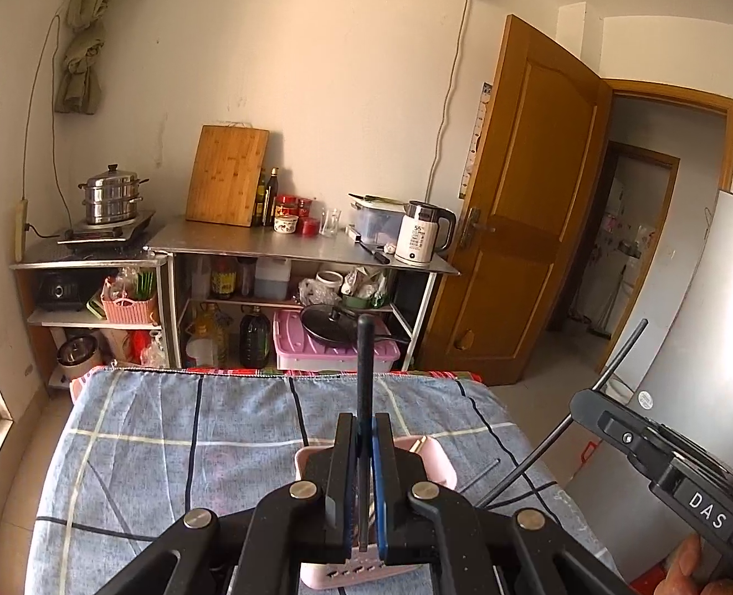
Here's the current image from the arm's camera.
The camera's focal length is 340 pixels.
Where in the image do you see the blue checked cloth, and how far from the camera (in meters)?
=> [177, 445], 0.39 metres
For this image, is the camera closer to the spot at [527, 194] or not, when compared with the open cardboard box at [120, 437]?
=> I don't see an open cardboard box.
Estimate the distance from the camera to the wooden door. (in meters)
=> ~1.54 metres
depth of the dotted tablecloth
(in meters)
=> I'd need a view that shows the dotted tablecloth, and this one doesn't.
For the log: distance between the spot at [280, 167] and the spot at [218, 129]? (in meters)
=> ~0.34 metres
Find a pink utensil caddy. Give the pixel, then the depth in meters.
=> [439, 465], 0.31 metres
